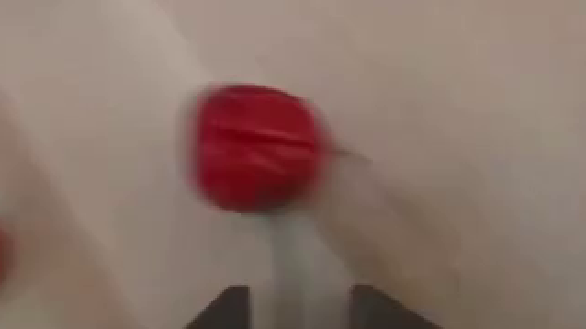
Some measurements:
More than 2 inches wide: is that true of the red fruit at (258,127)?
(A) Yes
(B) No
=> B
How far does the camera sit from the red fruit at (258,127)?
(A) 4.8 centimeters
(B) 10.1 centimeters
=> B
